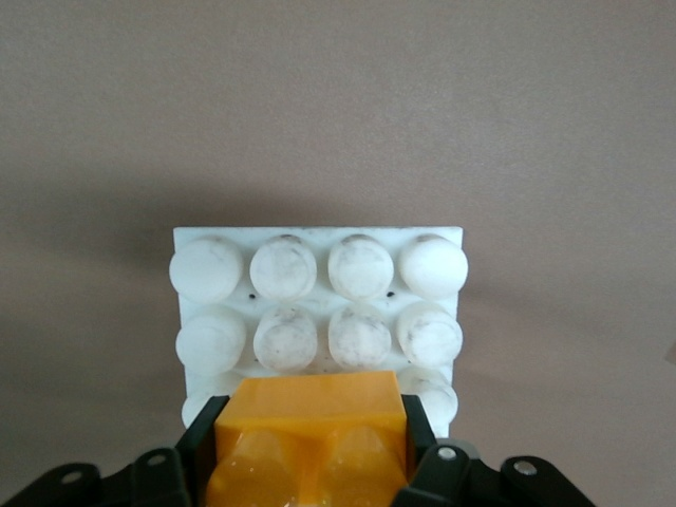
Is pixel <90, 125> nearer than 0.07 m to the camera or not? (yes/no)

no

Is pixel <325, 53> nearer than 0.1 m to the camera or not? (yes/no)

no

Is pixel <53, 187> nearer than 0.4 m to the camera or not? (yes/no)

yes

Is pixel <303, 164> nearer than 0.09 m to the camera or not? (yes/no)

no

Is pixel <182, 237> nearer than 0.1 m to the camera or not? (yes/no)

no

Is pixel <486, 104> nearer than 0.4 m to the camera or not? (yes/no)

yes

